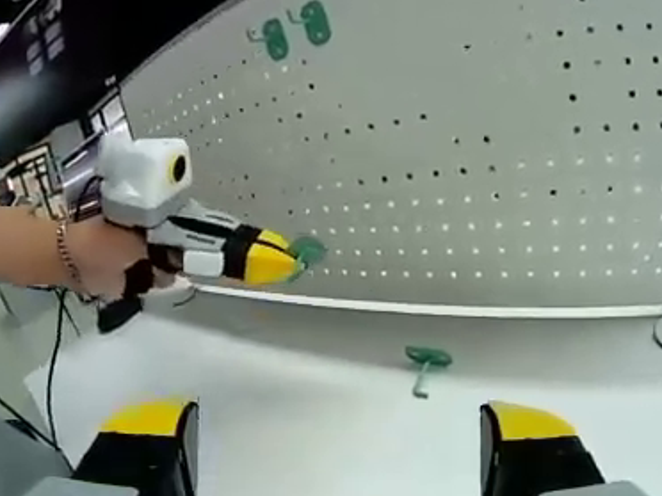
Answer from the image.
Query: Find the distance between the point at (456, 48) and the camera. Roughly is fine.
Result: 259 millimeters
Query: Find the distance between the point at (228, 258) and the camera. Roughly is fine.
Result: 294 millimeters
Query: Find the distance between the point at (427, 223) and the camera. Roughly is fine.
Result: 349 millimeters
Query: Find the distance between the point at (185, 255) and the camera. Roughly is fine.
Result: 280 millimeters
